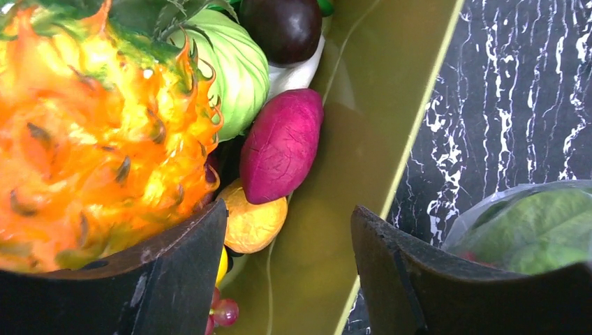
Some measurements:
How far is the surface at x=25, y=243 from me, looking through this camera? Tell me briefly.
I'd estimate 3.4 inches.
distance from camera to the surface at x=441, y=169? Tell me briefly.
The camera is 15.8 inches from the surface at x=441, y=169.
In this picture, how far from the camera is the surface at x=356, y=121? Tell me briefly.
Somewhere near 8.4 inches.
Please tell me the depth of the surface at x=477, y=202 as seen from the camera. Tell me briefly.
The camera is 17.1 inches from the surface at x=477, y=202.
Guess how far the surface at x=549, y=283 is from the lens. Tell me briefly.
Approximately 1.5 inches.
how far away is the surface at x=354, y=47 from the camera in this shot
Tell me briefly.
It's 9.5 inches away.
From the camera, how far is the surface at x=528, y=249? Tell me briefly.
About 10.0 inches from the camera.
